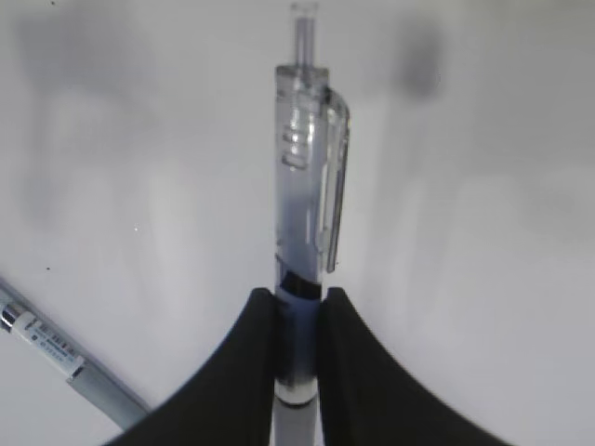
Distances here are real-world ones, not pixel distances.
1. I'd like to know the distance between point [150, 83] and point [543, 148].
15.6 cm
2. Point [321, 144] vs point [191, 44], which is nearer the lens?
point [321, 144]
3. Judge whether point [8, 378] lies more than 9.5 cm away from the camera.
yes
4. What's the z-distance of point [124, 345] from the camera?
20.9 cm
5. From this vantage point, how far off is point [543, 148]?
18.0 cm
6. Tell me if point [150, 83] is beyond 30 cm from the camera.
no
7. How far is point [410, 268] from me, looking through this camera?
19.5 cm
